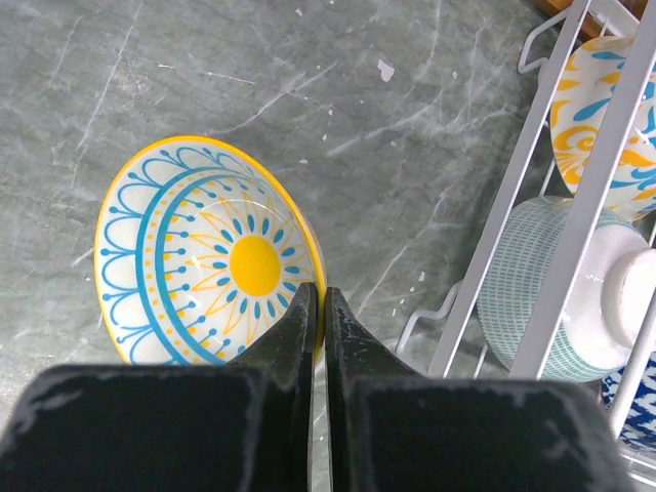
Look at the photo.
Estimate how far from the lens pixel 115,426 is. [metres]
0.032 m
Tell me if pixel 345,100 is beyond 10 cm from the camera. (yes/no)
yes
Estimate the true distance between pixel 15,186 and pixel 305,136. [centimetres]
15.0 cm
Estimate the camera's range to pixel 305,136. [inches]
9.4 in
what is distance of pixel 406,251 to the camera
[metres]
0.263 m
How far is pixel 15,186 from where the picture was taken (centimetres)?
19.1 cm
